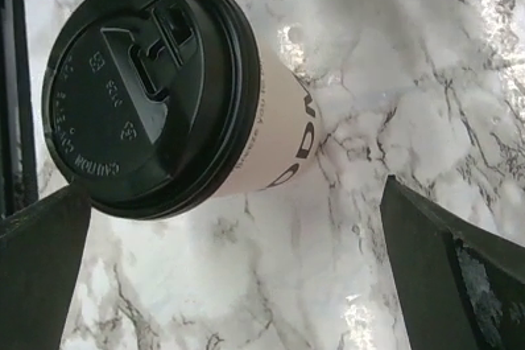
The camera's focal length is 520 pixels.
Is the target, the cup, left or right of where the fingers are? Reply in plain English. From what I can see, left.
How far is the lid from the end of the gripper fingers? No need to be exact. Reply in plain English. The fingertips are 6 centimeters from the lid.
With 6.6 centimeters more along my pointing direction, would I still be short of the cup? no
